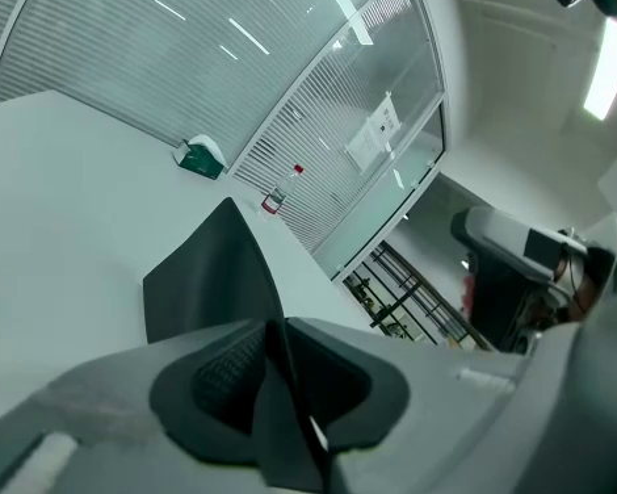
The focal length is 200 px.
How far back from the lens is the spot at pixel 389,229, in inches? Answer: Roughly 93.0 inches.
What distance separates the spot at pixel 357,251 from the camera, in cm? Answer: 239.5 centimeters.
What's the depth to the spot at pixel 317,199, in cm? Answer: 130.1 centimeters, roughly.
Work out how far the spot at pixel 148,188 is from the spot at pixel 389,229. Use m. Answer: The distance is about 2.424 meters.
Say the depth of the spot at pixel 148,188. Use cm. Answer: It's about 31.5 centimeters away.
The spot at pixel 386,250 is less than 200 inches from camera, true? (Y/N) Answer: Y.
